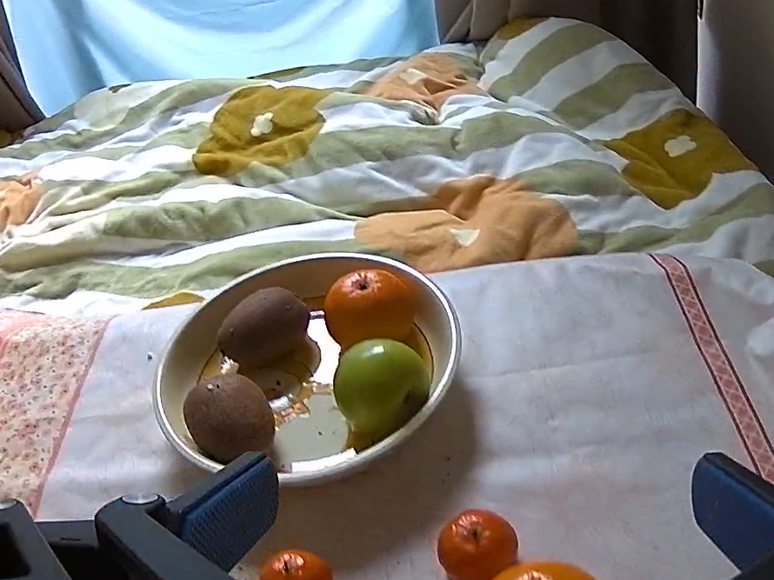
I'm curious how wide the green apple is.
approx. 5.3 cm
Length of the straight line joining the green apple seen at (381, 376) and the striped quilt seen at (540, 141)?
approx. 66.0 cm
